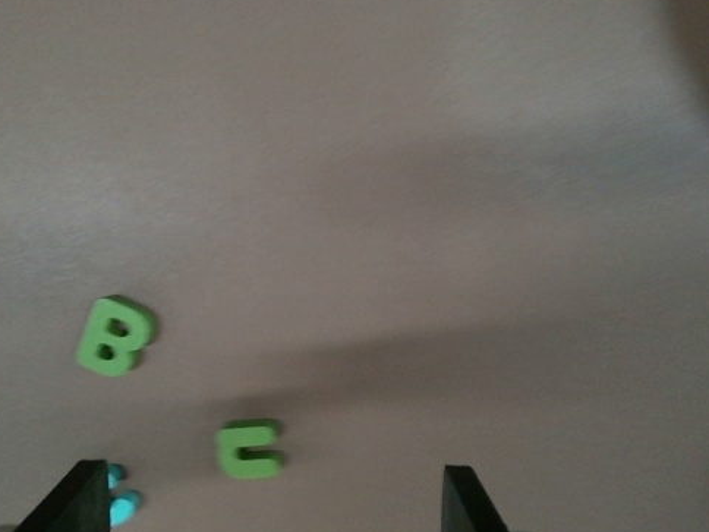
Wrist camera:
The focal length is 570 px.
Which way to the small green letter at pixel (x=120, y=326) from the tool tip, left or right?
left
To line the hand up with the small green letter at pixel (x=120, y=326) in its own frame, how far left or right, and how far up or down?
left by 7.3 centimetres, up by 3.4 centimetres
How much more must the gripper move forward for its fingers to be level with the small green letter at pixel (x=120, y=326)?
8.5 centimetres
